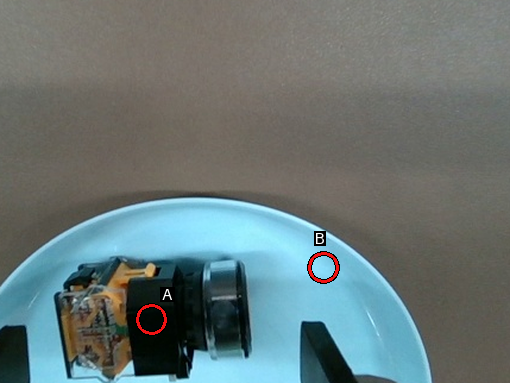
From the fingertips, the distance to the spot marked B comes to 65 mm.
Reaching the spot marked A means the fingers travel 5 mm to the left, 9 mm up and 9 mm back.
